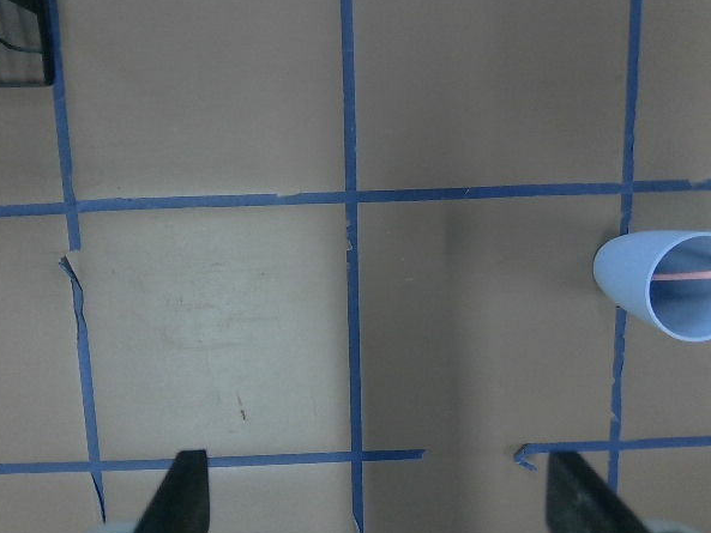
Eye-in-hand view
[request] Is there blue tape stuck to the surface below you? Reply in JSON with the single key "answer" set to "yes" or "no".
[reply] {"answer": "yes"}
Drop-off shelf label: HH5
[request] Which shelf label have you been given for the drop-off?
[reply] The drop-off shelf label is HH5.
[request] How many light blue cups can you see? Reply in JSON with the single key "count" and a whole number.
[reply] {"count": 1}
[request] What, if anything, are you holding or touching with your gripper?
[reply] Your gripper isn't holding or touching anything.
[request] Determine if the end effector, advanced 170 mm along its pointing direction, would still be short of the cup at <661, 285>.
[reply] Yes
[request] Gripper needs to face the cup at <661, 285>. What's the shift across and up/down?
[reply] Right by 268 mm, up by 4 mm
